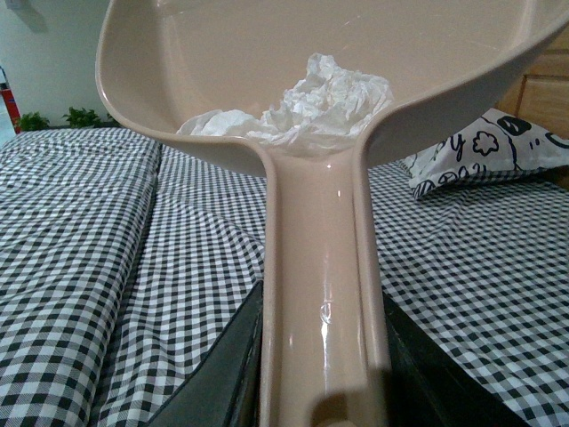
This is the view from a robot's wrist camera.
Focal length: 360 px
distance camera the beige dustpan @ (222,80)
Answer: 209 millimetres.
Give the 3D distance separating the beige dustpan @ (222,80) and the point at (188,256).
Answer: 515 millimetres.
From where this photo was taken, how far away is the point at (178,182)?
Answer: 1091 millimetres.
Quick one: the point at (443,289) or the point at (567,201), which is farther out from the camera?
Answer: The point at (567,201).
